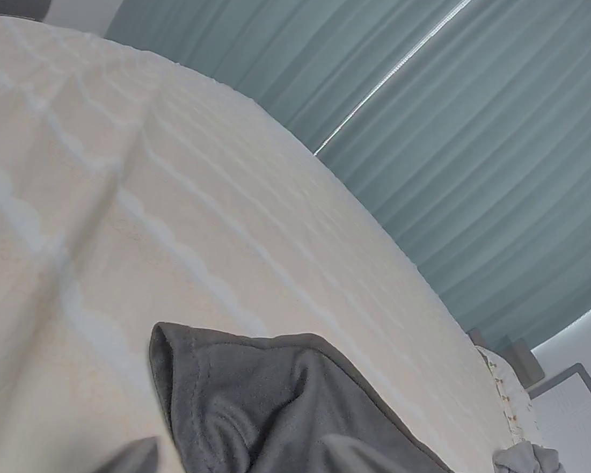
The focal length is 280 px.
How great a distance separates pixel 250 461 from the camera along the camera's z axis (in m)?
0.089

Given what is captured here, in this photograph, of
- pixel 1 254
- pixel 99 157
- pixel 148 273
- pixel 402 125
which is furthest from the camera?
pixel 402 125

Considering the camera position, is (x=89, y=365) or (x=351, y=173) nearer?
(x=89, y=365)

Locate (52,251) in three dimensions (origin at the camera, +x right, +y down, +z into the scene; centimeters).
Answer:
(-10.3, 0.1, 9.3)

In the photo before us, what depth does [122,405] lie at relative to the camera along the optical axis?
75 mm

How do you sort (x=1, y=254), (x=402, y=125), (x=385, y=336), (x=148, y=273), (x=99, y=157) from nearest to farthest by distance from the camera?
(x=1, y=254)
(x=148, y=273)
(x=99, y=157)
(x=385, y=336)
(x=402, y=125)

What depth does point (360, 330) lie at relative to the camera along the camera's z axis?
270 millimetres

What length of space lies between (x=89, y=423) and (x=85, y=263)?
0.071m

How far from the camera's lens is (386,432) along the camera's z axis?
17.1cm

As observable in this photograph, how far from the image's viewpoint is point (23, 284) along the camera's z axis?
7.4 centimetres

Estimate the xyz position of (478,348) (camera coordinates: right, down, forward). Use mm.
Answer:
(917, 490, 1194)

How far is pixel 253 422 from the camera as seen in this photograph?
0.344ft

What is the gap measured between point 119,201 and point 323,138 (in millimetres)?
1369

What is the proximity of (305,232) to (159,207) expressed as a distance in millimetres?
205

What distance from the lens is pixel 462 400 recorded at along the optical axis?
430 mm

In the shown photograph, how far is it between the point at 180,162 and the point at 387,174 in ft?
4.251

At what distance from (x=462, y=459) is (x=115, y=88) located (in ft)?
2.031

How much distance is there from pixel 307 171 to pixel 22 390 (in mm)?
703

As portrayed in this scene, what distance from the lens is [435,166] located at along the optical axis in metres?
1.331

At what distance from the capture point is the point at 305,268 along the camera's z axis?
0.275m

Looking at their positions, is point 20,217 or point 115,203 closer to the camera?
point 20,217

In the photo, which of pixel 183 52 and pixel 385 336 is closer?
pixel 385 336

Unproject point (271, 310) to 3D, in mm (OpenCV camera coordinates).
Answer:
(-16, 50, 187)
